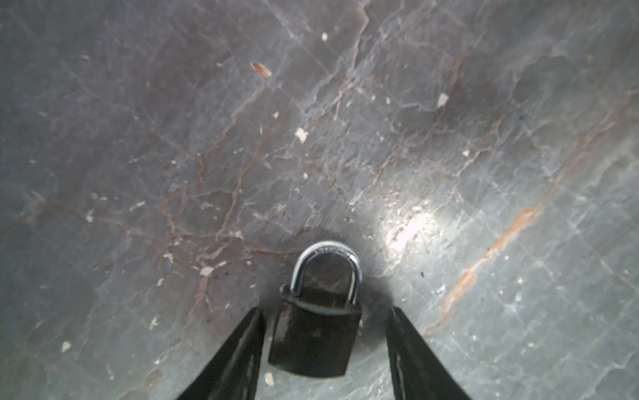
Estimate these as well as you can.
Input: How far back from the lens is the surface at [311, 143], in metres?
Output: Close to 0.084 m.
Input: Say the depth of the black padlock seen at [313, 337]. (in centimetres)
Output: That's 8.6 cm.
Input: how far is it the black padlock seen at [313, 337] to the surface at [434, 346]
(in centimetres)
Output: 5.7 cm or so.
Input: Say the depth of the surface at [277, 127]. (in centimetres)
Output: It's about 8.3 cm away.
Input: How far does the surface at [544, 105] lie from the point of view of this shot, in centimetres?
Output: Roughly 8.1 cm from the viewpoint.
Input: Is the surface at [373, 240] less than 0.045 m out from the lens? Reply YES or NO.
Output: NO.
